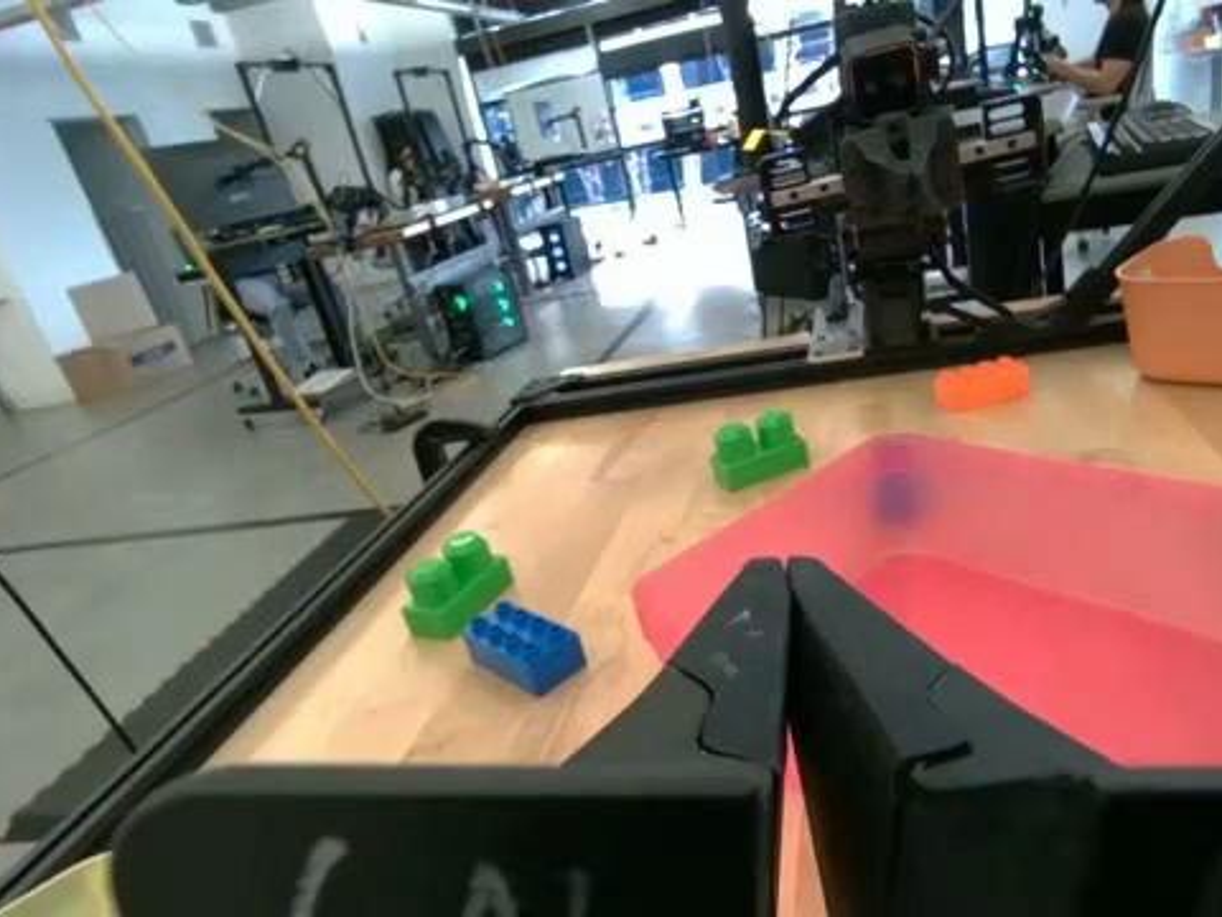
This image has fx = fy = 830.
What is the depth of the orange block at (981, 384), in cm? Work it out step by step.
Real span: about 7.3 cm
Endpoints: (934, 395), (1029, 374)
Apparent span = sqrt((1029 - 934)^2 + (395 - 374)^2) = 97 px
Depth = focal length * real span / apparent span = 830 * 7.3 / 97 = 62.5 cm
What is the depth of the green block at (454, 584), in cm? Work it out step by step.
Real span: about 6.0 cm
Endpoints: (410, 626), (489, 553)
Apparent span = sqrt((489 - 410)^2 + (626 - 553)^2) = 108 px
Depth = focal length * real span / apparent span = 830 * 6.0 / 108 = 46.1 cm
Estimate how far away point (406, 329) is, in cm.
458.4
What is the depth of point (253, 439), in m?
4.354
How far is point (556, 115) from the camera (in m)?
4.732
